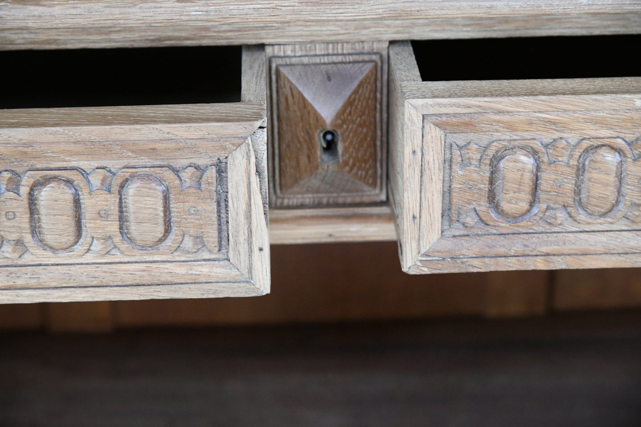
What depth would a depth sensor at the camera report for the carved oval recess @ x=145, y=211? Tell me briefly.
Roughly 67.3 centimeters from the viewpoint.
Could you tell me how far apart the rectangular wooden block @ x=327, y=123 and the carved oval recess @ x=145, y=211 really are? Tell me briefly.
Roughly 17.5 centimeters.
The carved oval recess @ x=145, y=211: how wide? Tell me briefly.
About 3.5 centimeters, judging by the image.
